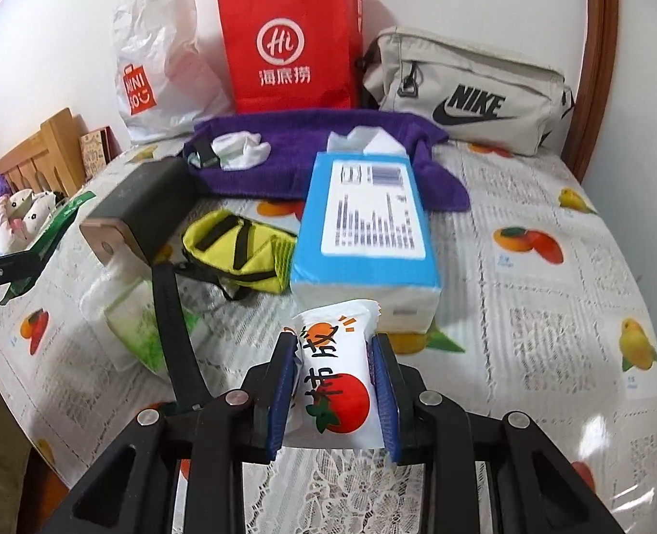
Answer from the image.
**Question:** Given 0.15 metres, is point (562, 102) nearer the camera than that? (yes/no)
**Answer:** No.

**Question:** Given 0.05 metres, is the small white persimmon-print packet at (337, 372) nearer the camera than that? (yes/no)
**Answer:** No.

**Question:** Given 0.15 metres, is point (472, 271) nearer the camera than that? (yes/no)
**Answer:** No.

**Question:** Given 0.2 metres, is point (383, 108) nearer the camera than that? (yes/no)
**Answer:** No.

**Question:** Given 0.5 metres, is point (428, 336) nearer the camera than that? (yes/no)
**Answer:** Yes.

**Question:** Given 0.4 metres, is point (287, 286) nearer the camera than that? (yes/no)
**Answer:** Yes.

